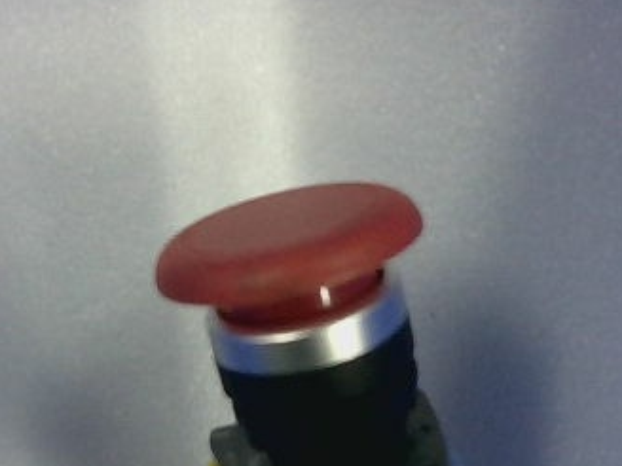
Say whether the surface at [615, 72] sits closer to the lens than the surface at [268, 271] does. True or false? false
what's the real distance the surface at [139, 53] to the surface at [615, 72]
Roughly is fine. 0.09 m
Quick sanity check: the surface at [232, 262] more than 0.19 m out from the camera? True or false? false
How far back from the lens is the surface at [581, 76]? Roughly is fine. 0.16 m
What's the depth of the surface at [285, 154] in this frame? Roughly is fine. 0.16 m
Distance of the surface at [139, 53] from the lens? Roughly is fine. 0.16 m
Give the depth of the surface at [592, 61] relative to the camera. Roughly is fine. 0.16 m
